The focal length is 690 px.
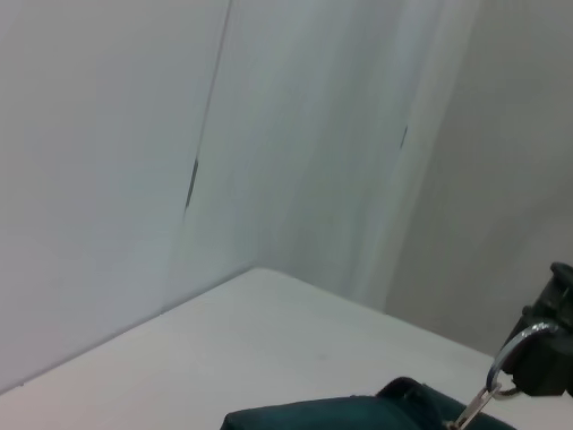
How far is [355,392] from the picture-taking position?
54.3 cm

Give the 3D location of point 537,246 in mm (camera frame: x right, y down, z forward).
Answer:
(436, 54, 1195)

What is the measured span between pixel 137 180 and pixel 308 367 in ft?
0.68

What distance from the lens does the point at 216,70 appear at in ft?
1.70

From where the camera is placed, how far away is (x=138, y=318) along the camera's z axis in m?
0.56

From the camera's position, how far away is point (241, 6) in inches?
20.29

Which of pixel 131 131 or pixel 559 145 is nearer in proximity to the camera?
pixel 131 131

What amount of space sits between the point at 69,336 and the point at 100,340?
40 mm

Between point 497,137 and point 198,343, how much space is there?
810mm

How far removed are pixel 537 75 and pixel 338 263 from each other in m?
0.49

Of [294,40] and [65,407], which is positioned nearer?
[65,407]

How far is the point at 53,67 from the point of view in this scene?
0.38 m

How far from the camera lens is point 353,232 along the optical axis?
3.273 feet

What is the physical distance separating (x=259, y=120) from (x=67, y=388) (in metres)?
0.28

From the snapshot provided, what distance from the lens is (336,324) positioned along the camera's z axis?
25.99 inches

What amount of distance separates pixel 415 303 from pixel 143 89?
3.122ft

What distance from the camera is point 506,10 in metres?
1.16

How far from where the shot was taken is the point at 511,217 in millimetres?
1207

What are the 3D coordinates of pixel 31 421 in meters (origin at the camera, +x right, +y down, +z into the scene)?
(-0.151, 0.123, 0.419)

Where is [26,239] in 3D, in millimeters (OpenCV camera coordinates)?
(-151, 14, 409)

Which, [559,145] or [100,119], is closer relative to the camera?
[100,119]

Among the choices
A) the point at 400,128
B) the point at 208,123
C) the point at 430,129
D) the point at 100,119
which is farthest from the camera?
the point at 430,129

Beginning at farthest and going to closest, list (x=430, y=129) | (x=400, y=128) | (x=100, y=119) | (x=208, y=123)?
(x=430, y=129), (x=400, y=128), (x=208, y=123), (x=100, y=119)
